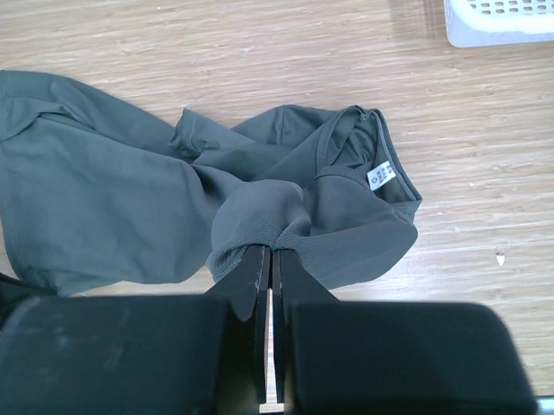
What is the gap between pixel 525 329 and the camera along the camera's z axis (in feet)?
1.269

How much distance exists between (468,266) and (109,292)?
427 millimetres

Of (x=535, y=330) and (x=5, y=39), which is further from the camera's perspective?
(x=5, y=39)

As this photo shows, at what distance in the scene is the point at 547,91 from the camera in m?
0.407

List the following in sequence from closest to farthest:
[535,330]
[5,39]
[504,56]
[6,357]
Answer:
[6,357]
[535,330]
[504,56]
[5,39]

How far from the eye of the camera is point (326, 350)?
0.031m

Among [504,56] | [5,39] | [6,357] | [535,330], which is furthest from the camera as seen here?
[5,39]

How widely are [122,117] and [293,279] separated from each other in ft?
1.373

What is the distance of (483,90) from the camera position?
412 millimetres

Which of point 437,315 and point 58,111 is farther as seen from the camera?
point 58,111

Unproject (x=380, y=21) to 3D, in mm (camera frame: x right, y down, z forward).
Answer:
(128, -229, 429)

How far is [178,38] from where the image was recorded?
44.6 centimetres

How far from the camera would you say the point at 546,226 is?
394 mm

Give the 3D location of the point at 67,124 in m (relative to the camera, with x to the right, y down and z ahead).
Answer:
(-0.263, -0.105, 0.437)

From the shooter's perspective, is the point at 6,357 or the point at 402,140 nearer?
the point at 6,357

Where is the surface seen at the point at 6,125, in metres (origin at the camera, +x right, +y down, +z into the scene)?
(-0.350, -0.105, 0.450)

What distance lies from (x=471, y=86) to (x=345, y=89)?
149 mm

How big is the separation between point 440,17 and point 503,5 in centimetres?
7.0

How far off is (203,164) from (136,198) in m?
0.092

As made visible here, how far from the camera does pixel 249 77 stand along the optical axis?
43.5cm

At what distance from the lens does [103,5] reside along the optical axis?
458 mm

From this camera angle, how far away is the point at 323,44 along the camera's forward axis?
1.416 ft

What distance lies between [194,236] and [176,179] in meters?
0.069
